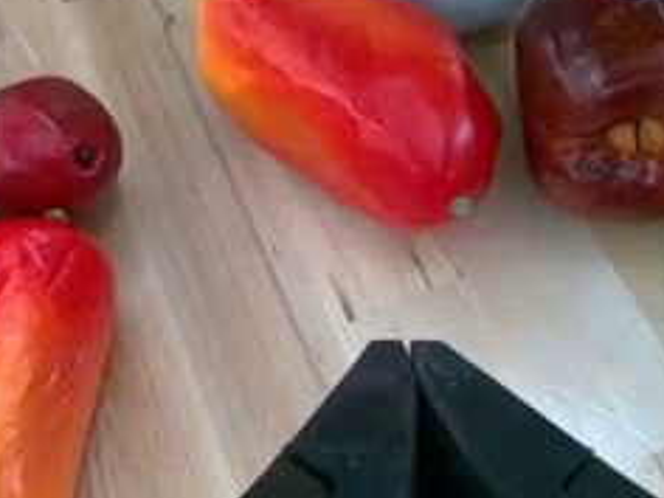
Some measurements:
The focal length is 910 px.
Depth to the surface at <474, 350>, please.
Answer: Looks like 27.6 centimeters.
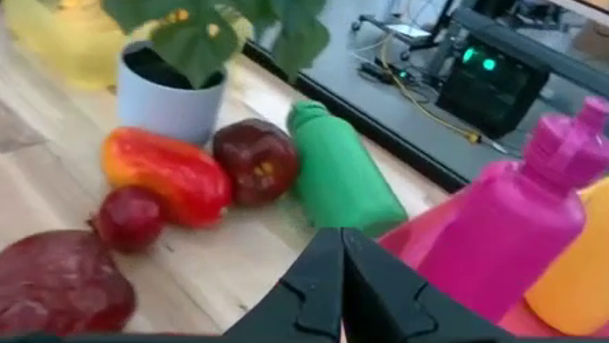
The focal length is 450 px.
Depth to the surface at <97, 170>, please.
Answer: Looks like 38.1 centimeters.
